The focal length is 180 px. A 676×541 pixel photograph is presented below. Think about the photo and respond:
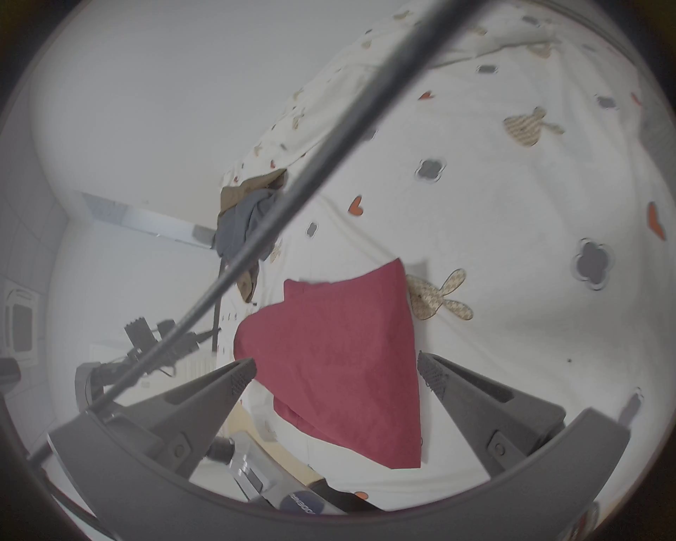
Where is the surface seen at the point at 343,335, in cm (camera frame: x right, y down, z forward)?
(0.8, 7.4, 20.9)

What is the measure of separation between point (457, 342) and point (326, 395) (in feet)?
0.54

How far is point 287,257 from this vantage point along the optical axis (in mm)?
462

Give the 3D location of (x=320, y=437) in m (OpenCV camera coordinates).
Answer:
(-0.027, 0.267, 0.233)

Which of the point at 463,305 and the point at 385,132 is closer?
the point at 463,305

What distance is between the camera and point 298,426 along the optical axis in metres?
0.27

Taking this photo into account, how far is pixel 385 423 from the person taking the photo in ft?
0.53

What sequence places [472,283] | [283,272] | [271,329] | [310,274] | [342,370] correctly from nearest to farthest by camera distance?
[472,283] → [342,370] → [271,329] → [310,274] → [283,272]

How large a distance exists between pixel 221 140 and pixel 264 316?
1.21 m

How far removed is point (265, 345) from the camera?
0.30 meters

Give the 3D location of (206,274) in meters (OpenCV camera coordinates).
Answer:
(-2.260, 0.046, 2.750)

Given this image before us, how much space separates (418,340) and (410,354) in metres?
0.03

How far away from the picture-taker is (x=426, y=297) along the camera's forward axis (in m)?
0.20

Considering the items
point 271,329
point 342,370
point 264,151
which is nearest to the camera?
point 342,370

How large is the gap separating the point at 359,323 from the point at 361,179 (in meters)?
0.27

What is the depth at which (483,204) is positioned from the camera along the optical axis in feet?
0.55

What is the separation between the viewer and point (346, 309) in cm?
21.6

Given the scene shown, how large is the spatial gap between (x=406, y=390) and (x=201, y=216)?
84.68 inches

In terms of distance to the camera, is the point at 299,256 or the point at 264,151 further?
the point at 264,151

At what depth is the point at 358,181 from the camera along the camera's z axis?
1.079 ft

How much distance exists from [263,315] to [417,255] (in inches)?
11.34

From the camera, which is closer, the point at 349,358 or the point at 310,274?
the point at 349,358

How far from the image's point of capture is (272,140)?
670 mm
